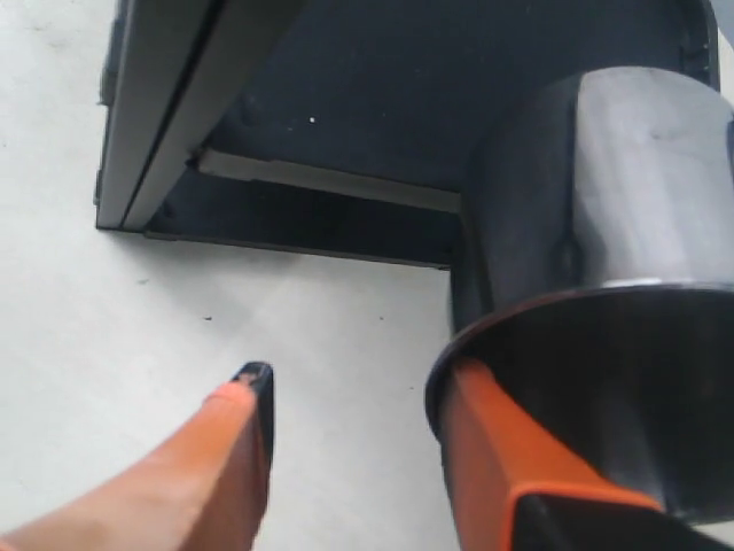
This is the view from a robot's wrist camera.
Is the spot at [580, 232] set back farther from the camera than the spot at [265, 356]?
No

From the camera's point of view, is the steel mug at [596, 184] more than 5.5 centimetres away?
Yes

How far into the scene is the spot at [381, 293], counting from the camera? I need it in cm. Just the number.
36.5

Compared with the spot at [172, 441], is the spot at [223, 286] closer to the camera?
No

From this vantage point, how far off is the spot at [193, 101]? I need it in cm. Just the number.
12.2

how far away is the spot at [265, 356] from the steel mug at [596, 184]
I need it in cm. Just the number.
24.7

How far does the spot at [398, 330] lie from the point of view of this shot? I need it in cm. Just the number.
36.8

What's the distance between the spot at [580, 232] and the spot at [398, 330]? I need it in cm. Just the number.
26.5

